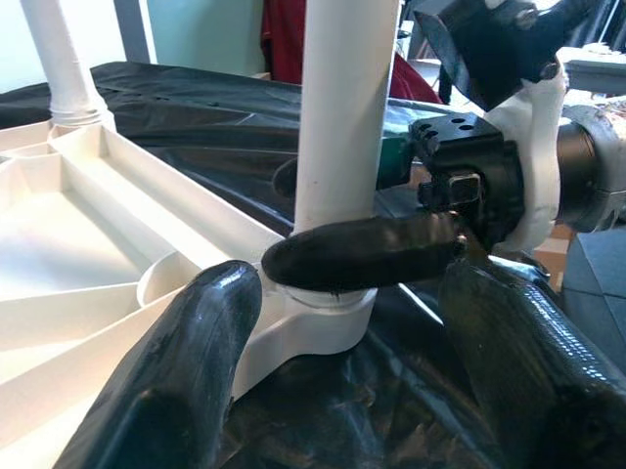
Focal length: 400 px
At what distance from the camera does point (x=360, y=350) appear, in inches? 8 inches
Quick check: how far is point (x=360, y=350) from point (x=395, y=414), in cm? 4 centimeters
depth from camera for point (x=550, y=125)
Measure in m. 0.16 meters
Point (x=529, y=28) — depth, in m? 0.14 meters
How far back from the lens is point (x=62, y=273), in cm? 25 centimeters
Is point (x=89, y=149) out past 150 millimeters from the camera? yes
